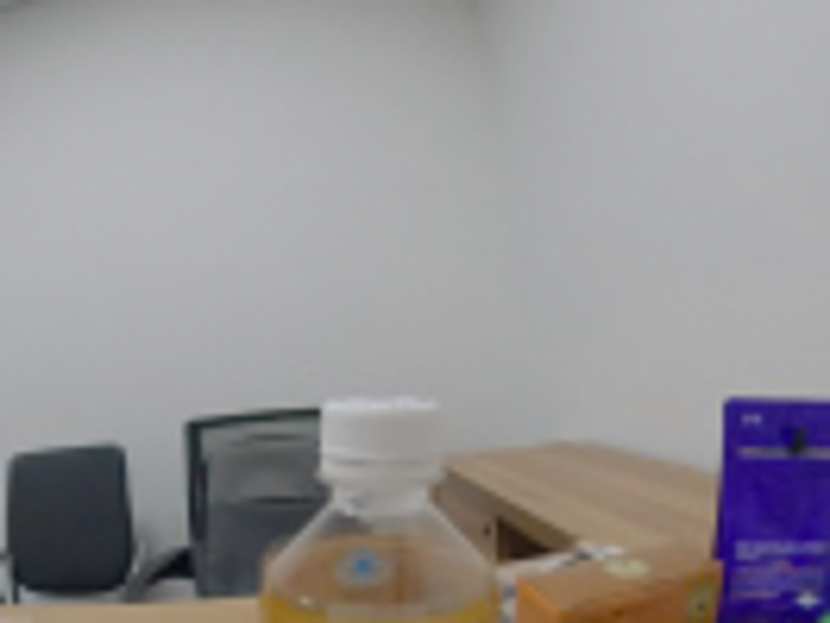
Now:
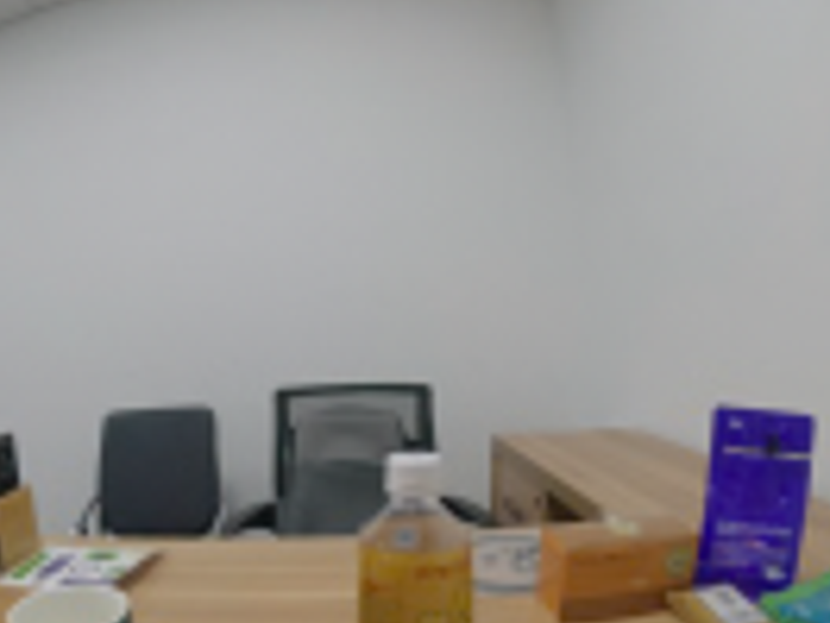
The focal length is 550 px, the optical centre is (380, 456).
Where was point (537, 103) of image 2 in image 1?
[463, 104]
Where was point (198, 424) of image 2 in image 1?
[108, 464]
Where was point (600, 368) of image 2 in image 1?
[539, 379]
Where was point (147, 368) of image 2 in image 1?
[52, 404]
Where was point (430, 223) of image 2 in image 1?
[350, 233]
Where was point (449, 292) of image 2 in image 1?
[373, 307]
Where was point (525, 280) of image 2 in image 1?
[454, 290]
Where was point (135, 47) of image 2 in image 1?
[45, 61]
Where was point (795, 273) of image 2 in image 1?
[760, 257]
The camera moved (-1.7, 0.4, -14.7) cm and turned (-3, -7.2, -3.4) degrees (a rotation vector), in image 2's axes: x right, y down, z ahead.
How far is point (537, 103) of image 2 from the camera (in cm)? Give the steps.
Same point in image 1: (463, 104)
Lens distortion: too large to triangulate
Depth: about 161.1 cm
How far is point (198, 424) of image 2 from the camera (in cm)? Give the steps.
Same point in image 1: (108, 464)
Lens distortion: too large to triangulate
Depth: about 156.0 cm
